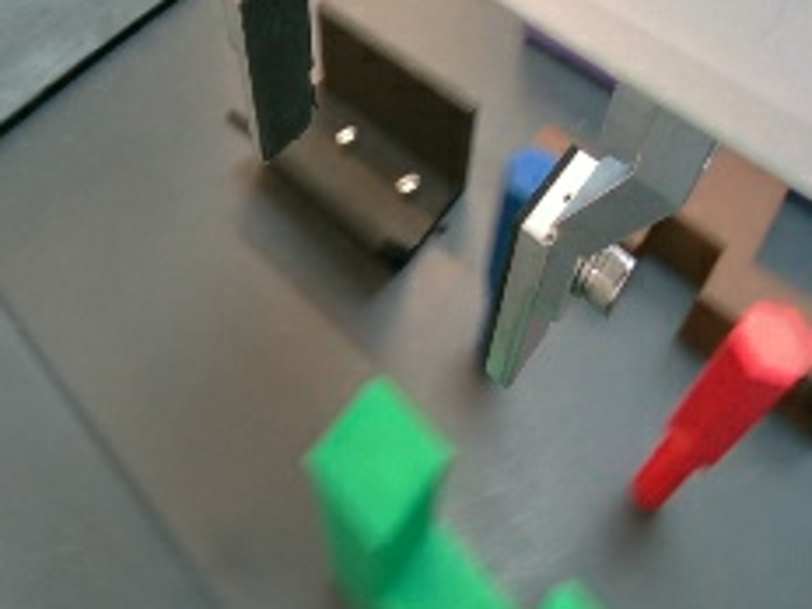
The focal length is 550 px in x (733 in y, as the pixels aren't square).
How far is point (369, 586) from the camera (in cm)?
19.3
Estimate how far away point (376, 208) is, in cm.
32.8
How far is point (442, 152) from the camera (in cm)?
32.9
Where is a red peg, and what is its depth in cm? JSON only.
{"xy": [771, 348], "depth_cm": 17.4}
